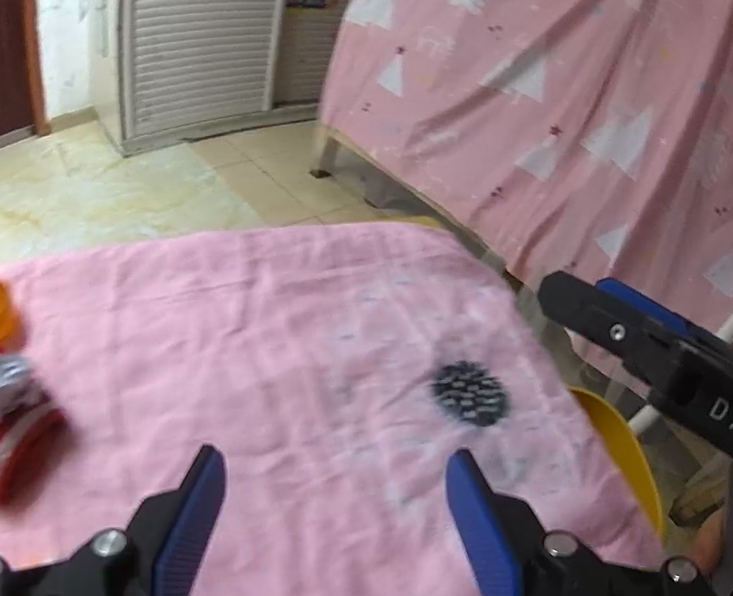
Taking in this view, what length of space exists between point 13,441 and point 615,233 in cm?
127.0

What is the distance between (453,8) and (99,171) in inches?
60.45

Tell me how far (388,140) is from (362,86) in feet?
0.788

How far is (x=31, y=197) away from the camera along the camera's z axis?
1.422 meters

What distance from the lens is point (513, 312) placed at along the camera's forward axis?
1.033ft

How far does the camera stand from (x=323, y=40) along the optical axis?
2070 millimetres

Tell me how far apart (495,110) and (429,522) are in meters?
1.297

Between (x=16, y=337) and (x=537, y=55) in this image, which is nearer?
(x=16, y=337)

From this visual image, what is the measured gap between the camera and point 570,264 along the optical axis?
3.834 ft

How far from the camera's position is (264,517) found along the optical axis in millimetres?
179

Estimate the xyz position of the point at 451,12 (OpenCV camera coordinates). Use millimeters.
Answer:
(286, -931, 1204)

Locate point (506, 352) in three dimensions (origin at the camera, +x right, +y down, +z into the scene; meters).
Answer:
(0.095, 0.035, 0.291)

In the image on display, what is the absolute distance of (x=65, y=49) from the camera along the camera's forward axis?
5.273ft

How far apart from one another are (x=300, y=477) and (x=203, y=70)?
2.023 m

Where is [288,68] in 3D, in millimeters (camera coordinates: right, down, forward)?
(-378, -1206, 2070)

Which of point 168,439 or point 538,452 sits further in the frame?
point 538,452

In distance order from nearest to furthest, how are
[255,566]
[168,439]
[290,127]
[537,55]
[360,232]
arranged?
[255,566], [168,439], [360,232], [537,55], [290,127]

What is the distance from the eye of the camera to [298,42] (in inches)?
78.10

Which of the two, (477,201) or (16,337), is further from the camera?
(477,201)

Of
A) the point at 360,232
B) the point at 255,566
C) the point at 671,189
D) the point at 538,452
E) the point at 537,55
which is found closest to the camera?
the point at 255,566

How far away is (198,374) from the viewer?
0.733 feet

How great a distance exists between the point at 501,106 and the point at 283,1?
123.0 centimetres

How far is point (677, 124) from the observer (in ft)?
2.867
